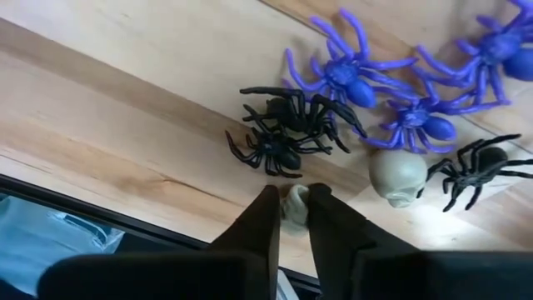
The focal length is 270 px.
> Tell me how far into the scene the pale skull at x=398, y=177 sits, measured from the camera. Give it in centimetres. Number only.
8.0
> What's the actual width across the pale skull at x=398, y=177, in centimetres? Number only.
1.6
